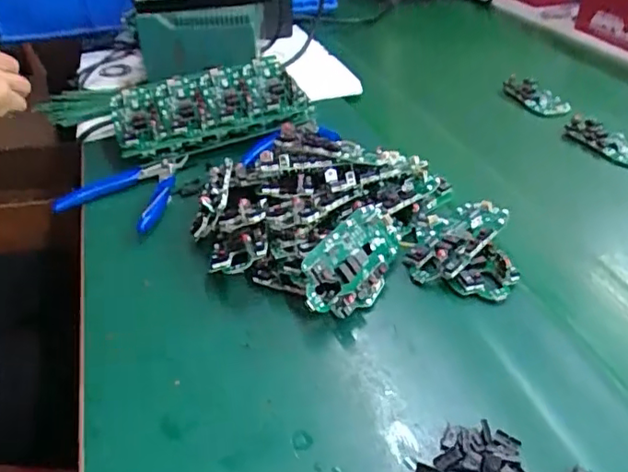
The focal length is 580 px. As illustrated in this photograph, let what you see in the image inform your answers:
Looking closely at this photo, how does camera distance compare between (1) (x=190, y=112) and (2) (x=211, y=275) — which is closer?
(2) (x=211, y=275)

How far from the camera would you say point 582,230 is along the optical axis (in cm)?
53.0

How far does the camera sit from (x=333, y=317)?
388 mm

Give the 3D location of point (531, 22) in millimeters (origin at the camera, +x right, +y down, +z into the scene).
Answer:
(369, -361, 980)

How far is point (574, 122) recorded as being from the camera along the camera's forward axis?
613 millimetres

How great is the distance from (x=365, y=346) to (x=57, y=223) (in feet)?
2.120

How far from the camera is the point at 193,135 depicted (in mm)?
578

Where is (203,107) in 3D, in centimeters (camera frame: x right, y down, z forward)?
(-11.4, -13.1, 59.2)

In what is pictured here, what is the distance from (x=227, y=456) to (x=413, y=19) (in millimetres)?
892

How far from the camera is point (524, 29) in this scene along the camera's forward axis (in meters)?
1.022

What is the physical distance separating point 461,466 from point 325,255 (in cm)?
15.8

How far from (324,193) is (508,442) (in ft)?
0.774

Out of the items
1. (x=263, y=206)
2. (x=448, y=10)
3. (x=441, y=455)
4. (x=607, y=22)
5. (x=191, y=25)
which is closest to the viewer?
(x=441, y=455)

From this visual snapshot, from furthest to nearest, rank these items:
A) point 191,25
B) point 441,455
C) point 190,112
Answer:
point 191,25, point 190,112, point 441,455

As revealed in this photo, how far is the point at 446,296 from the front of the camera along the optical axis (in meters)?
0.402

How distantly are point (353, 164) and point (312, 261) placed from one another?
0.103 m

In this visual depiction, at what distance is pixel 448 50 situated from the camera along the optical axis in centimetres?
117.4

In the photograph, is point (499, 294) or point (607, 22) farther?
point (607, 22)

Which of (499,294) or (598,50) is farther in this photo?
(598,50)

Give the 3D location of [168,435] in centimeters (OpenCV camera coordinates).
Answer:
(-8.3, 11.3, 32.9)

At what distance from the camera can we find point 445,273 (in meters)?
0.406

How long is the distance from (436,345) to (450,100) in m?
0.950

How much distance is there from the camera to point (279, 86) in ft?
2.019
